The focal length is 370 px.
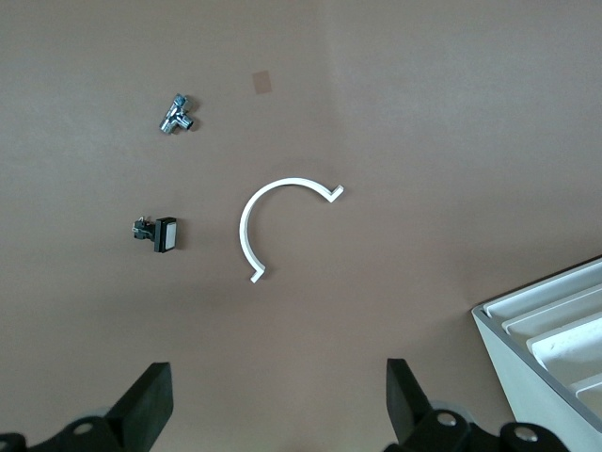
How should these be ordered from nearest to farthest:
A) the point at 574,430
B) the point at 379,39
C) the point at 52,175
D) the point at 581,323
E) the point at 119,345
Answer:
1. the point at 574,430
2. the point at 581,323
3. the point at 379,39
4. the point at 52,175
5. the point at 119,345

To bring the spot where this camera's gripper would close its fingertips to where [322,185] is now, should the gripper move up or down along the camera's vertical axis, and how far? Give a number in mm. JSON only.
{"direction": "up", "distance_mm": 128}

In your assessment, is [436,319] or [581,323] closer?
[581,323]

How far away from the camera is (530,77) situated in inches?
20.19

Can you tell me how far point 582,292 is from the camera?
0.492m

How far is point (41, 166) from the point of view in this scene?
1.813ft

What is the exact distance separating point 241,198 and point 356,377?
351 millimetres

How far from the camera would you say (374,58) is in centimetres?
51.3

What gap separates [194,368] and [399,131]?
0.504 metres

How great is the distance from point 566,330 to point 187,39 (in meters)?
0.621

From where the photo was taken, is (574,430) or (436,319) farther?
(436,319)

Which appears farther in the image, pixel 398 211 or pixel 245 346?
pixel 245 346

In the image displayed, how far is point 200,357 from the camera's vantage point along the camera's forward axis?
0.608 meters

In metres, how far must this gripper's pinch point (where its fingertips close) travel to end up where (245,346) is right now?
0.465

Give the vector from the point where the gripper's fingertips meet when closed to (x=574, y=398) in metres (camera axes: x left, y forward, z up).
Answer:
(-0.279, 0.196, -0.105)

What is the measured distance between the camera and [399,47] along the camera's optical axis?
509 millimetres

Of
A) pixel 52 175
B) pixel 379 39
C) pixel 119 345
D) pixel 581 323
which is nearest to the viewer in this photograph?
pixel 581 323

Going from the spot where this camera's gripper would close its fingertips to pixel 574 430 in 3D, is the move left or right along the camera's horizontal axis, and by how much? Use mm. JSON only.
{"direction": "right", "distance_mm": 283}

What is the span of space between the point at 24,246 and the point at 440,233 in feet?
2.155

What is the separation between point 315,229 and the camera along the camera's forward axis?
562 millimetres

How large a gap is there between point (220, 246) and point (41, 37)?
1.282 ft

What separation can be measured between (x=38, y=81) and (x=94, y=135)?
10.7cm

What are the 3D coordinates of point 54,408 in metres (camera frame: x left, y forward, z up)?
(0.437, 0.633, -0.312)

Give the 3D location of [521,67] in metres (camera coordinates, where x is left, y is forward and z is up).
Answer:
(-0.308, 0.510, 0.230)

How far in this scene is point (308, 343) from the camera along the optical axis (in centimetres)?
59.9

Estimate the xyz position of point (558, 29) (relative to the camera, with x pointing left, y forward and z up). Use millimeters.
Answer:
(-352, 500, 277)

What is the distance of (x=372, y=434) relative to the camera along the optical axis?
630mm
